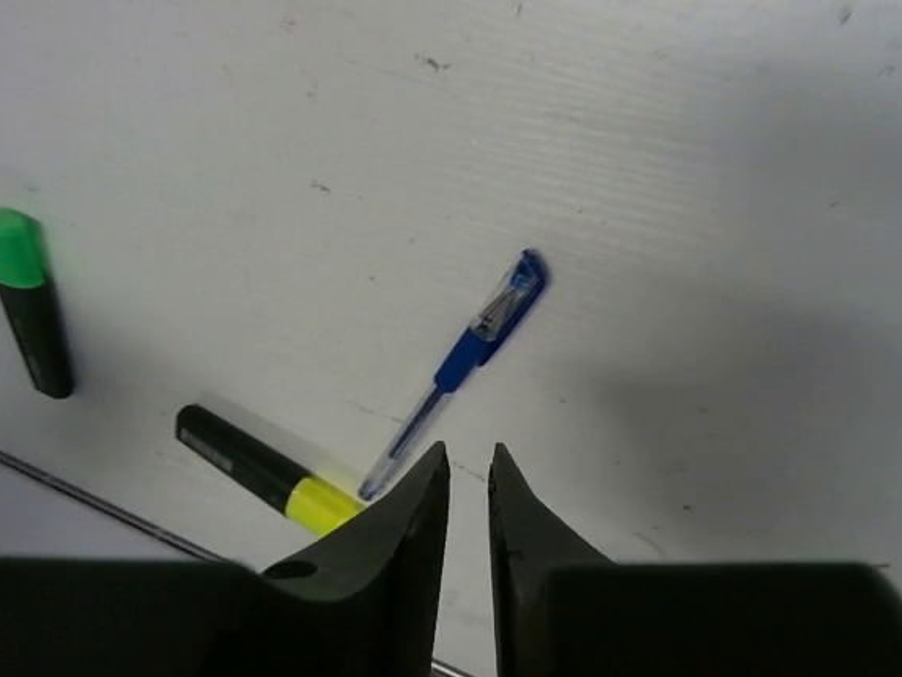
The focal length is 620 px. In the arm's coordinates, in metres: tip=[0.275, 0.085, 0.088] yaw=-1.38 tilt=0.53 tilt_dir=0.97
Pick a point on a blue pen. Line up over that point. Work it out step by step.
Blue pen: pixel (523, 282)
Spot straight below the gripper: (564, 329)
Offset right in the image ≈ -0.013 m
Offset up in the image ≈ 0.018 m
Image right, in the arm's axes = (cos(yaw), sin(yaw)) = (cos(-1.38), sin(-1.38)) = (0.190, -0.982)
Image up, in the arm's axes = (-sin(yaw), cos(yaw)) = (0.982, 0.190)
Move = offset right × image right + offset up × image up = -0.013 × (0.190, -0.982) + 0.018 × (0.982, 0.190) = (0.015, 0.016) m
New position = tip + move = (0.275, 0.085) + (0.015, 0.016) = (0.290, 0.101) m
Length of the move = √(0.015² + 0.016²) = 0.022 m
Lined up before moving (within 0.02 m)? 0.022 ≥ 0.02, so no
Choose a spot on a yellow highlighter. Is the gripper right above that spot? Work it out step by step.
Yellow highlighter: pixel (303, 496)
Spot straight below the gripper: (564, 329)
Offset right in the image ≈ -0.119 m
Offset up in the image ≈ -0.104 m
Image right, in the arm's axes = (cos(yaw), sin(yaw)) = (cos(-1.38), sin(-1.38)) = (0.190, -0.982)
Image up, in the arm's axes = (-sin(yaw), cos(yaw)) = (0.982, 0.190)
Move = offset right × image right + offset up × image up = -0.119 × (0.190, -0.982) + (-0.104) × (0.982, 0.190) = (-0.125, 0.097) m
New position = tip + move = (0.275, 0.085) + (-0.125, 0.097) = (0.150, 0.182) m
Length of the move = √((-0.125)² + 0.097²) = 0.158 m
Lined up (within 0.02 m)? 0.158 ≥ 0.02, so no
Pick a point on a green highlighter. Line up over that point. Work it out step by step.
Green highlighter: pixel (24, 287)
Spot straight below the gripper: (564, 329)
Offset right in the image ≈ -0.266 m
Offset up in the image ≈ -0.018 m (measured parallel to the ground, though from here the point appears above the landing spot)
Image right, in the arm's axes = (cos(yaw), sin(yaw)) = (cos(-1.38), sin(-1.38)) = (0.190, -0.982)
Image up, in the arm's axes = (-sin(yaw), cos(yaw)) = (0.982, 0.190)
Move = offset right × image right + offset up × image up = -0.266 × (0.190, -0.982) + (-0.018) × (0.982, 0.190) = (-0.068, 0.258) m
New position = tip + move = (0.275, 0.085) + (-0.068, 0.258) = (0.207, 0.343) m
Length of the move = √((-0.068)² + 0.258²) = 0.267 m
Lined up before moving (within 0.02 m)? 0.267 ≥ 0.02, so no
